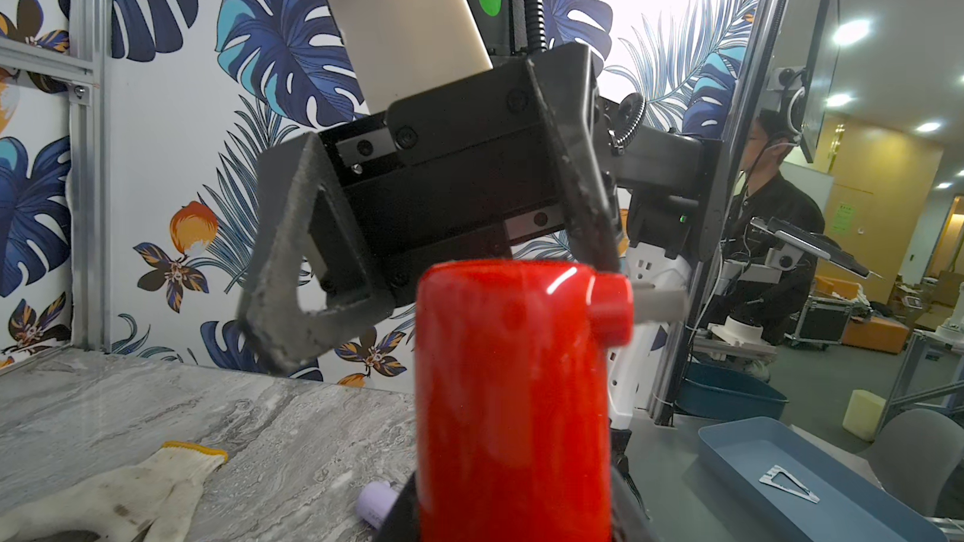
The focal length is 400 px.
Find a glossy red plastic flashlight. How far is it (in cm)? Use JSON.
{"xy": [517, 325], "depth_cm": 6.1}
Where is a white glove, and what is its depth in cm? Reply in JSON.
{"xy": [114, 505], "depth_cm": 36.3}
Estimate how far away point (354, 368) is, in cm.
75.4
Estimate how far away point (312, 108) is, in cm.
64.5
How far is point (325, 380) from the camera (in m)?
0.75
